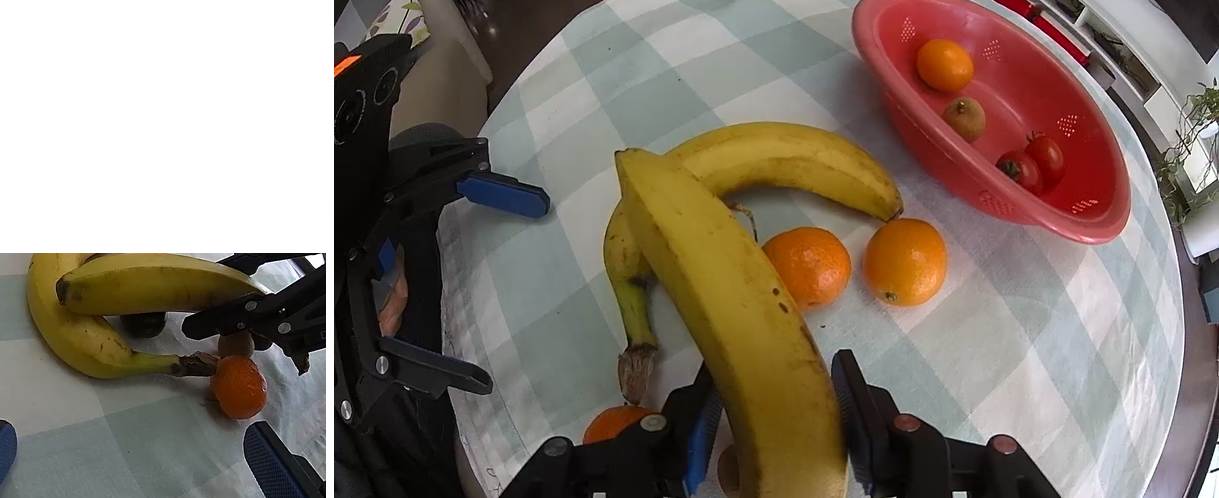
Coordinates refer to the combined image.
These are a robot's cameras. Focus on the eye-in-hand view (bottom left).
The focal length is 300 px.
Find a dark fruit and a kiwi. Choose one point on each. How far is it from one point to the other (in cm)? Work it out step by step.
Dark fruit: pixel (144, 325), depth ≈ 18.2 cm
Kiwi: pixel (234, 345), depth ≈ 19.0 cm
Gap in the image plane ≈ 6.2 cm
Depth gap = 19.0 - 18.2 = 0.8 cm
Distance = √(gap in the image plane² + depth gap²) = √(6.2² + 0.8²) = 6.3 cm
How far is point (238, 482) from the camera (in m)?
0.14
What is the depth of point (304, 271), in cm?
197.1
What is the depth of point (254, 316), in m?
0.15
